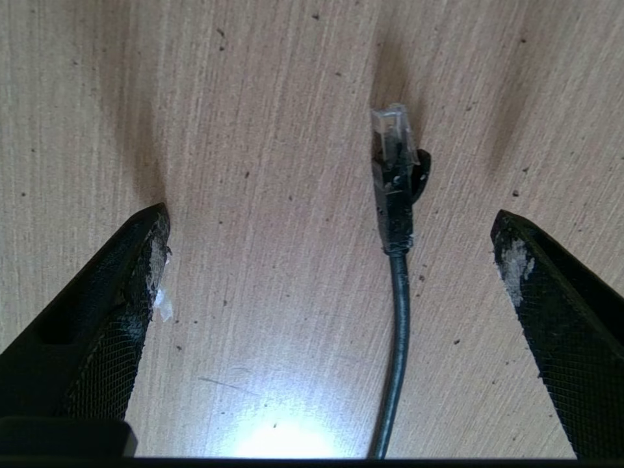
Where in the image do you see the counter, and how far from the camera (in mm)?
(43, 98), 111 mm

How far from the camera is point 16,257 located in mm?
129

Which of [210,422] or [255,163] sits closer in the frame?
[255,163]

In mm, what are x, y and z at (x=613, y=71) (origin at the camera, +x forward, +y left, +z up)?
(122, -85, 46)

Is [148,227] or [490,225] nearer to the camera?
[148,227]

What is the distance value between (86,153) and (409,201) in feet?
0.302

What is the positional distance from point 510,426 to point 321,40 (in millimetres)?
169

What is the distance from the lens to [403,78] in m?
0.117

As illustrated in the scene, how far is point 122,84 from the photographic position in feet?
0.363

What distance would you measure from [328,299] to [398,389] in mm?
47

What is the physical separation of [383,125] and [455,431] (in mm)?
135

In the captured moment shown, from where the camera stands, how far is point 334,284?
0.142 m

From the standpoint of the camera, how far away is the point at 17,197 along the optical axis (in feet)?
0.396

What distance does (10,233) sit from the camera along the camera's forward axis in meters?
0.125

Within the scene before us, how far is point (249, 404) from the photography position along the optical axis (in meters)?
0.161

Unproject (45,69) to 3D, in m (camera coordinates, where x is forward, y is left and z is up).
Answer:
(0.108, 0.070, 0.043)

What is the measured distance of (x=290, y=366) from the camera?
15.5 cm
